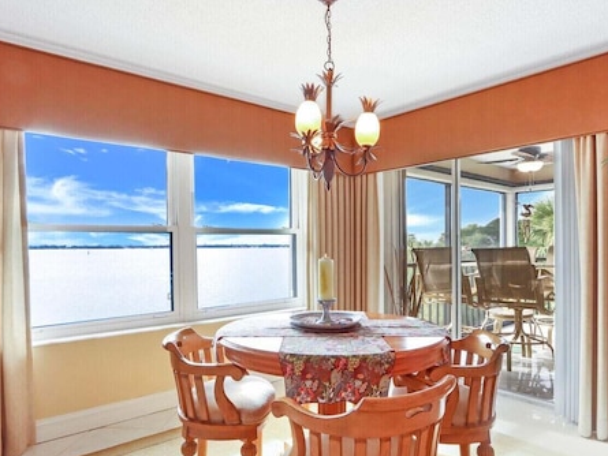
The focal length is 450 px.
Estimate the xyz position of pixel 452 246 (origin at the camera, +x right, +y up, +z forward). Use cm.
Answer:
(127, -16, 380)

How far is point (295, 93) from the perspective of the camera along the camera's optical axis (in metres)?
3.59

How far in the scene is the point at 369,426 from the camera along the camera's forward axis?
4.23 ft

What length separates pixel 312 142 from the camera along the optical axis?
2083 millimetres

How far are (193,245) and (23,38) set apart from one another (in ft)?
5.63

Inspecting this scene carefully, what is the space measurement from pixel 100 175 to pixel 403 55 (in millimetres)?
2215

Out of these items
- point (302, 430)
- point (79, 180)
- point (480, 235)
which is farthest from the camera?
point (480, 235)

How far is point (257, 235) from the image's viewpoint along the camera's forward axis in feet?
12.9

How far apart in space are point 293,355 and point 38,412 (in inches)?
78.7

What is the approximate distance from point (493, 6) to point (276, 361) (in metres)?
2.03

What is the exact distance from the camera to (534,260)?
3294 millimetres

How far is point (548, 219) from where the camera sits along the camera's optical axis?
3.21 metres

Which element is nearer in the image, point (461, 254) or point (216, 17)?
point (216, 17)

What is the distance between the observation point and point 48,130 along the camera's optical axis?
107 inches

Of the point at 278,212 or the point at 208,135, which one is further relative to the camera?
the point at 278,212

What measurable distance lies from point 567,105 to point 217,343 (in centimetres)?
261

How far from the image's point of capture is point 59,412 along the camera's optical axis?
2831 mm

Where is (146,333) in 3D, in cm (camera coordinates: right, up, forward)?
(-112, -76, 319)

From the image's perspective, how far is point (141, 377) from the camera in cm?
316

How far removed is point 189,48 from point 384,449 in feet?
8.08

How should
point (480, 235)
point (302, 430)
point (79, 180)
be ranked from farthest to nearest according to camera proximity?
point (480, 235), point (79, 180), point (302, 430)

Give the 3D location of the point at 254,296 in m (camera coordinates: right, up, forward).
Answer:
(-0.43, -0.61, 3.92)
